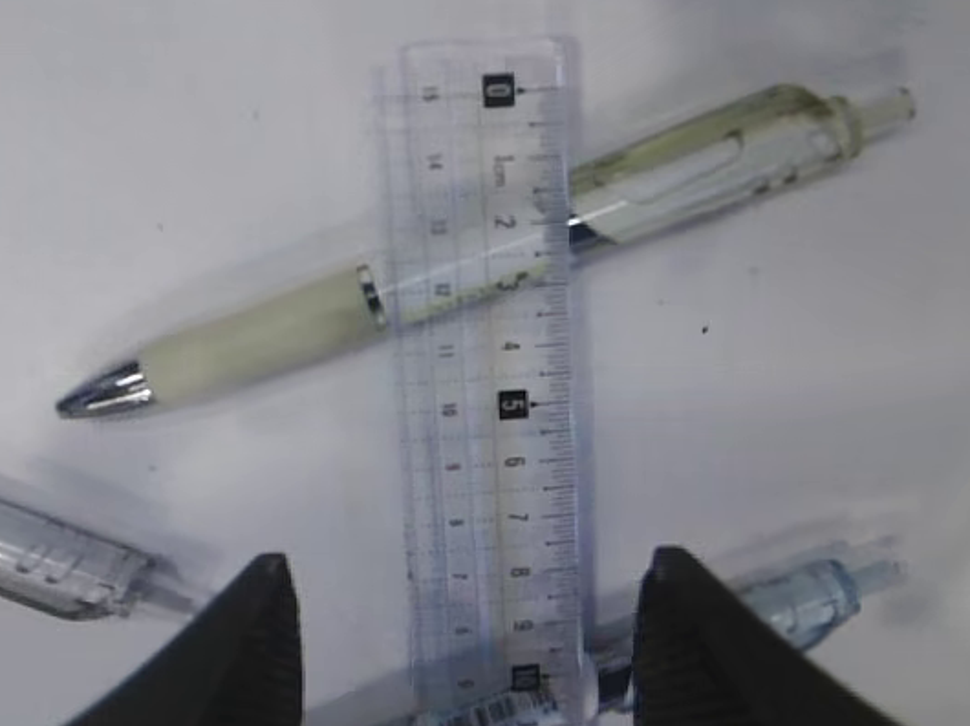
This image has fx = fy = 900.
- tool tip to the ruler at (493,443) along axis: 0.04 meters.
